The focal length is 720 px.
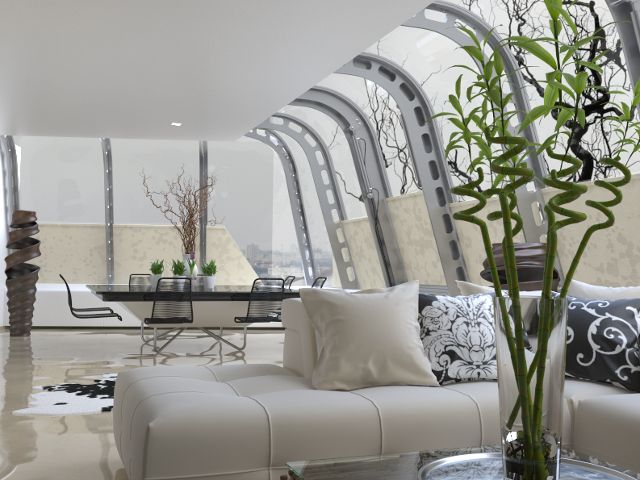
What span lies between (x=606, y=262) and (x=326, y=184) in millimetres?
5707

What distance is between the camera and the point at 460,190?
2.06 metres

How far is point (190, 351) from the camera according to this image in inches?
343

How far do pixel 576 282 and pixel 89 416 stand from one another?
10.7 ft

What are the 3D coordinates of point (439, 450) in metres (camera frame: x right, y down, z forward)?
(0.39, 0.69, 2.36)

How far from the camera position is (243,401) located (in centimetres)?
286

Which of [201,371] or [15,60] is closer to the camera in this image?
[201,371]

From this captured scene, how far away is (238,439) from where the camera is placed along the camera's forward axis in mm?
2650

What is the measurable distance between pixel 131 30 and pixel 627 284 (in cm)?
439

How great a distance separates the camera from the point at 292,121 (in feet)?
34.1

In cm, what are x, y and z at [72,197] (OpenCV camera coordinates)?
(-409, -71, 1177)

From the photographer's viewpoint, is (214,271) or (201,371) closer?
(201,371)

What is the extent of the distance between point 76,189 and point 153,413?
979 cm

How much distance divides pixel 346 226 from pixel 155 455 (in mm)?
8008

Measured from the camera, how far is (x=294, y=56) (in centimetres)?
632

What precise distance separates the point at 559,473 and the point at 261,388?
5.16ft

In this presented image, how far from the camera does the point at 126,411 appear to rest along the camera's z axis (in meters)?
3.17

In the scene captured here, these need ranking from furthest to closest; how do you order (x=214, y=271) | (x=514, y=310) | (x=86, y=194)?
(x=86, y=194) > (x=214, y=271) > (x=514, y=310)

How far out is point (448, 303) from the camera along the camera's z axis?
356 centimetres

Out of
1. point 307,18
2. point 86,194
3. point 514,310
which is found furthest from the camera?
point 86,194

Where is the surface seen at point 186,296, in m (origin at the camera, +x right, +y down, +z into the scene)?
(-1.45, 0.61, 7.76)

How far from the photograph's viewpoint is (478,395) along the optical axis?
3.11 meters

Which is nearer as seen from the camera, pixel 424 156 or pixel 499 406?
pixel 499 406
